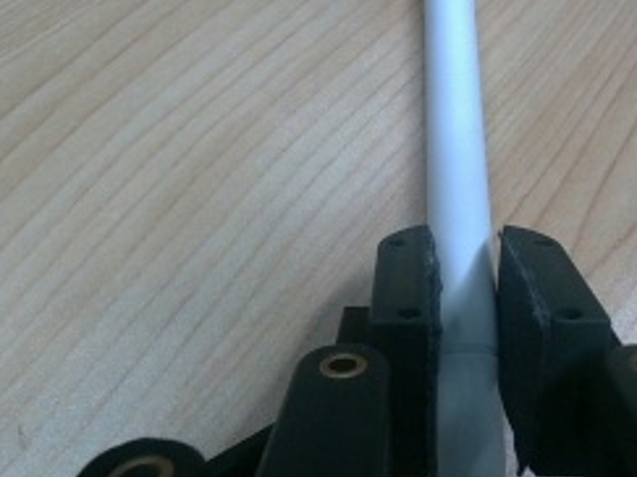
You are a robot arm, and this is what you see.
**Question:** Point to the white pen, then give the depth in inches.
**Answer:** <460, 182>, 3.9 inches

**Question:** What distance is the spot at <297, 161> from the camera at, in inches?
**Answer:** 5.1 inches

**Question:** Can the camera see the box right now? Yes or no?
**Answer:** no

